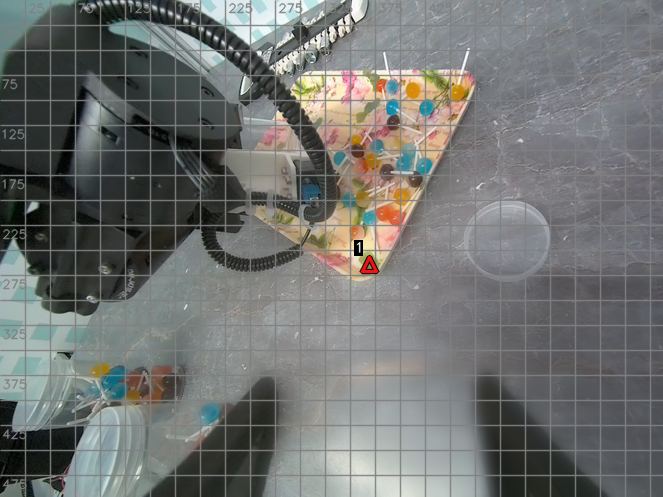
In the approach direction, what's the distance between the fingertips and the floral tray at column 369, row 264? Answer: Looks like 162 mm.
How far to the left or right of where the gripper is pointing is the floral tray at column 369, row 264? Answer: Close to 5 mm to the left.
